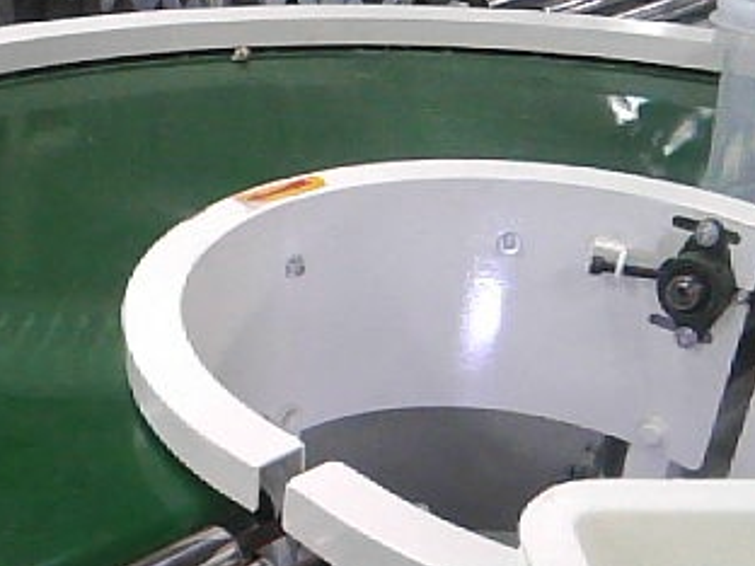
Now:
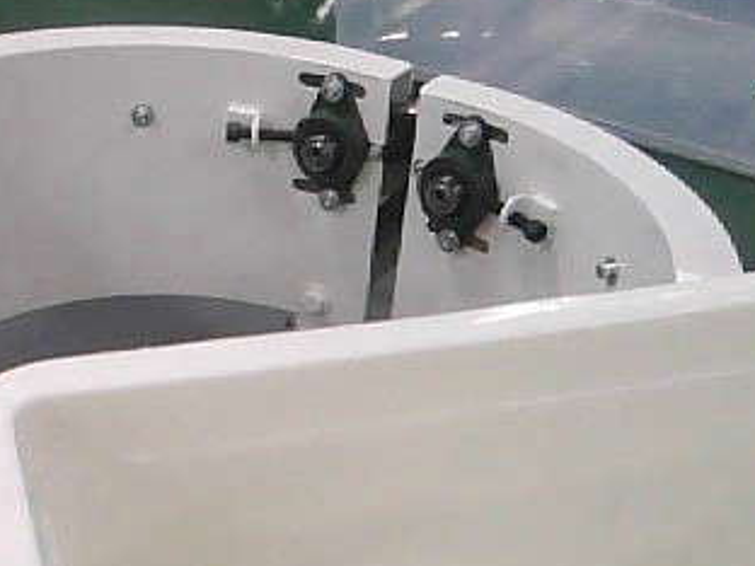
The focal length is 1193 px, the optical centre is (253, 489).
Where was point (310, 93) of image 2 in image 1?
[682, 235]
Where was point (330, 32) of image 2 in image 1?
[697, 177]
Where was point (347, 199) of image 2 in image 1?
[704, 339]
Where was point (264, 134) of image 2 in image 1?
[629, 269]
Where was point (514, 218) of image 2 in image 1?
out of view
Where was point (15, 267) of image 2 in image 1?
[369, 370]
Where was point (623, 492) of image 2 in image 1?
out of view
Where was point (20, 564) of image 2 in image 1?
out of view
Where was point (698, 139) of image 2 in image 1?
out of view
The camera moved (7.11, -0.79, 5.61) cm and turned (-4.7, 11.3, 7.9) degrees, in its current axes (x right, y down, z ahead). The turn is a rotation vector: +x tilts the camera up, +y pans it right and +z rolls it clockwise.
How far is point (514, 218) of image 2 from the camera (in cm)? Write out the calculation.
Same point in image 1: out of view, so can't triangulate
Estimated depth ~ 88.7 cm
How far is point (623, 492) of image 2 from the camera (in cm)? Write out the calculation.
Same point in image 1: out of view, so can't triangulate
Estimated depth ~ 33.3 cm
